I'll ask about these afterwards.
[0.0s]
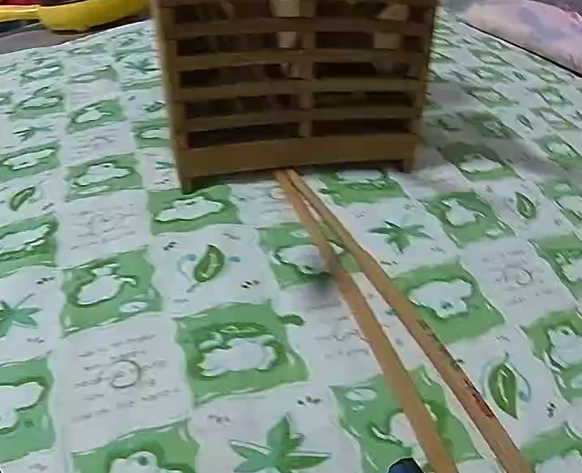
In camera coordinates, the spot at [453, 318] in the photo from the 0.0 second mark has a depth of 20.6 cm.
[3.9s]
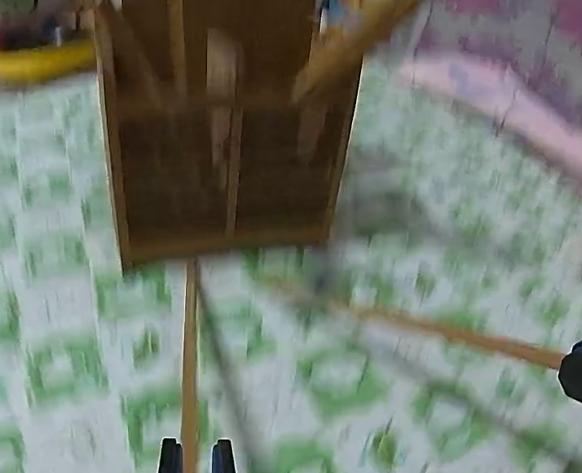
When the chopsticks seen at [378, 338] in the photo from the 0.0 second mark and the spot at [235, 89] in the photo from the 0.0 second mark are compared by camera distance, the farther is the spot at [235, 89] in the photo from the 0.0 second mark.
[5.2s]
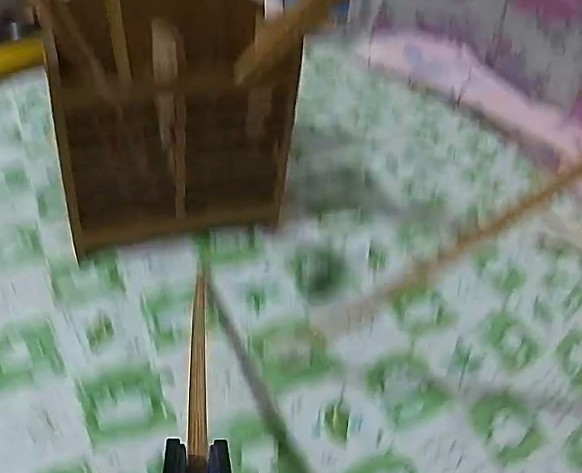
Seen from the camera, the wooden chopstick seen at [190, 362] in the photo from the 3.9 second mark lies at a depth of 25.2 cm.
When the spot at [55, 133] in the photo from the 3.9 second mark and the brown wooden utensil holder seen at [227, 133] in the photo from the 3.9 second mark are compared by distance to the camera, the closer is the brown wooden utensil holder seen at [227, 133] in the photo from the 3.9 second mark.
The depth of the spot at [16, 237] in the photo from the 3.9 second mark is 31.5 cm.
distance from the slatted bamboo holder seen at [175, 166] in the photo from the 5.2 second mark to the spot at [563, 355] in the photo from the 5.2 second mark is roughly 28.2 cm
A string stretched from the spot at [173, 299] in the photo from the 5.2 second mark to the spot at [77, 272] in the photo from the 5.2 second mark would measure 6.5 cm.
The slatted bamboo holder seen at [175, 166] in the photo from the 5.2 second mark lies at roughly 29.4 cm from the camera.
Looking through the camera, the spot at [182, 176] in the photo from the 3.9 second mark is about 28.1 cm away.
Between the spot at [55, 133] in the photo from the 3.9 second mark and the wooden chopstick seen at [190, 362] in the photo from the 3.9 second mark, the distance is 32.0 cm.
